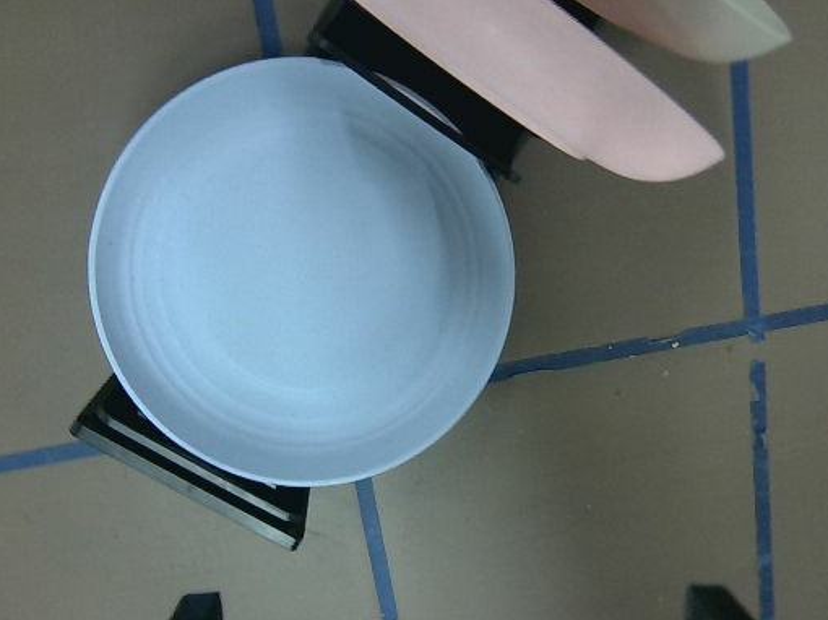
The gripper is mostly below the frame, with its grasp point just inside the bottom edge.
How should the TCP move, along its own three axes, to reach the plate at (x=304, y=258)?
Left: 5.9 cm; up: 7.2 cm; forward: 24.4 cm
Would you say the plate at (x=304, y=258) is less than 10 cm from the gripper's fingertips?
No
